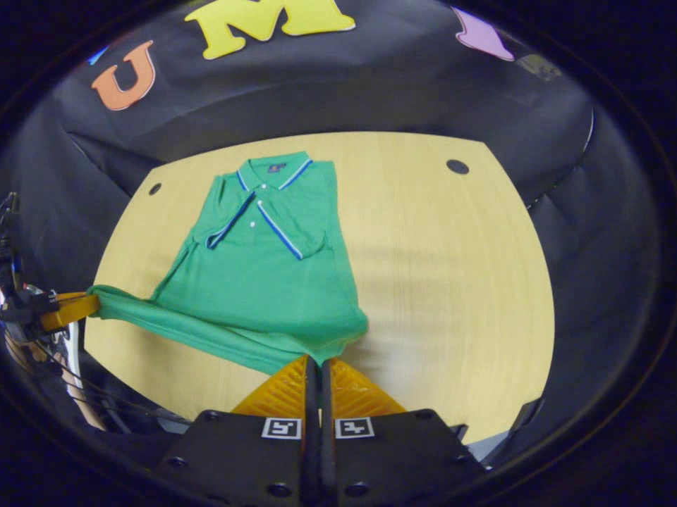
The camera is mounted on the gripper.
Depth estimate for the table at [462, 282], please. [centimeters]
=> Roughly 30.8 centimeters.
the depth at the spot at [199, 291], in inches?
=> Roughly 13.3 inches.
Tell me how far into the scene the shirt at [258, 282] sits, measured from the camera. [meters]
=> I'd say 0.338 meters.
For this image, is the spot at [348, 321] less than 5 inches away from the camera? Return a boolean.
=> False
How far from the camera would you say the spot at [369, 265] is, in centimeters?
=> The spot at [369, 265] sits about 33.8 centimeters away.
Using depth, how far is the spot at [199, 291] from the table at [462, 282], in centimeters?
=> Best guess: 43.2 centimeters.
